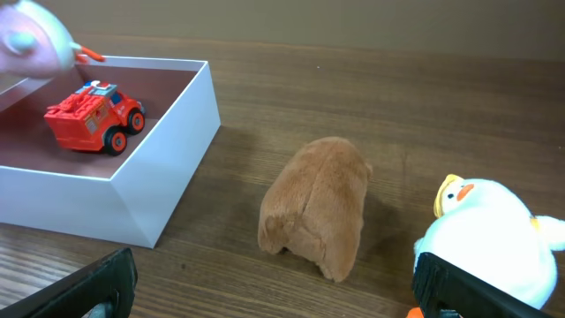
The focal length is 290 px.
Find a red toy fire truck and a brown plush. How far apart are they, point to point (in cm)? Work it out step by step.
Red toy fire truck: at (99, 114), depth ≈ 31.8 cm
Brown plush: at (311, 219), depth ≈ 19.6 cm
Offset in the image plane ≈ 24.1 cm
Depth offset = 31.8 - 19.6 = 12.2 cm
Straight-line distance = √(offset in the image plane² + depth offset²) = √(24.1² + 12.2²) = 27.0 cm
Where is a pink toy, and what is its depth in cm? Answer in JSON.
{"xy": [40, 51], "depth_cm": 24.4}
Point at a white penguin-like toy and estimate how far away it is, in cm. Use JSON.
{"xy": [499, 242], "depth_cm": 16.9}
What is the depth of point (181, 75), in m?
0.330
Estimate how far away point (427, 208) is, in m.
0.282
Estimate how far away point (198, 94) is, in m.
0.308
